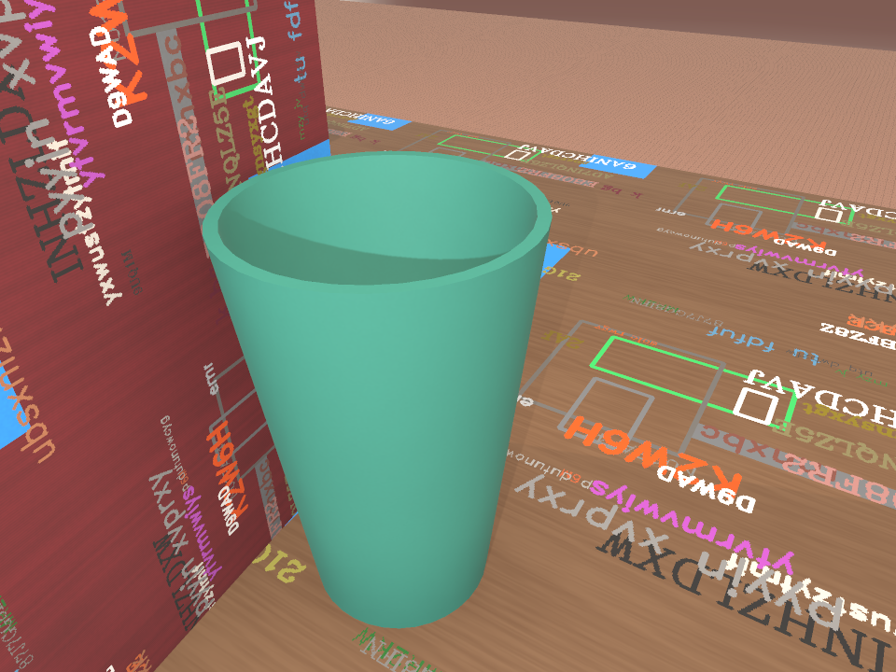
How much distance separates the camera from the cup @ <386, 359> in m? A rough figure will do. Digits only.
0.12

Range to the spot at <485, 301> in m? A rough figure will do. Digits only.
0.12

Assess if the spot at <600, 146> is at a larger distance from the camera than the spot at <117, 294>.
Yes.

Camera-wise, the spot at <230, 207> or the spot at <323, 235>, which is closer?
spot at <230, 207>

